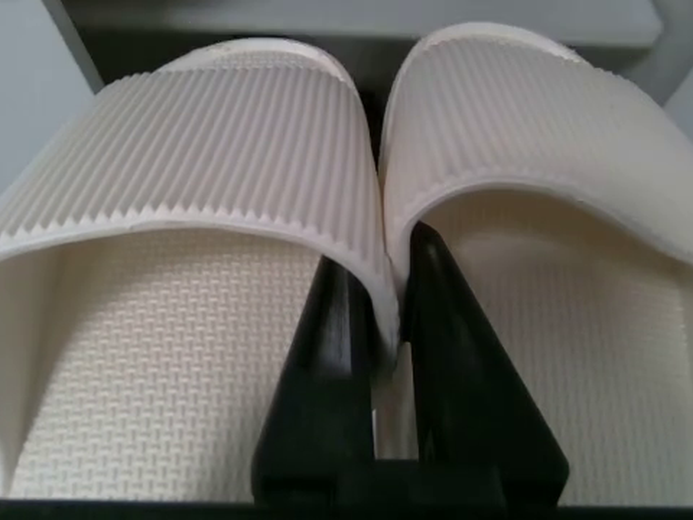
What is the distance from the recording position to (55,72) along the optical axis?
7.97 inches

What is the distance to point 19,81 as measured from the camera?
20.7 centimetres

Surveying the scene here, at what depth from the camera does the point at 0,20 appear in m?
0.183

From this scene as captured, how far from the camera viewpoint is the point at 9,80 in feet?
0.677

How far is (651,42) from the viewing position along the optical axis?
247 millimetres

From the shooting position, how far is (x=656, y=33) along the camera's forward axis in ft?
0.807
